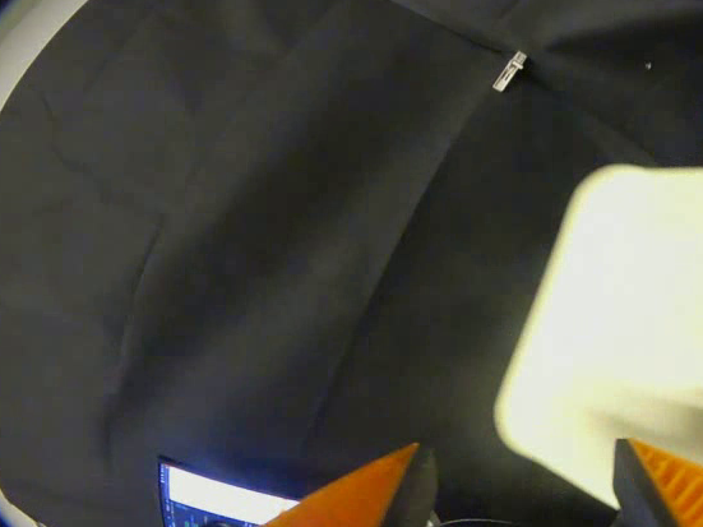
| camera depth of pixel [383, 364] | 69.5 centimetres |
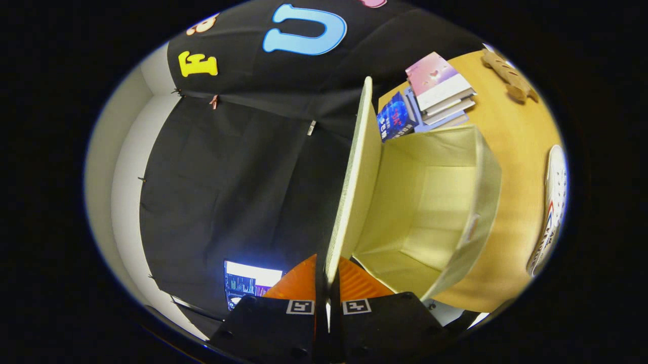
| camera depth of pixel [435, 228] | 31.6 centimetres |
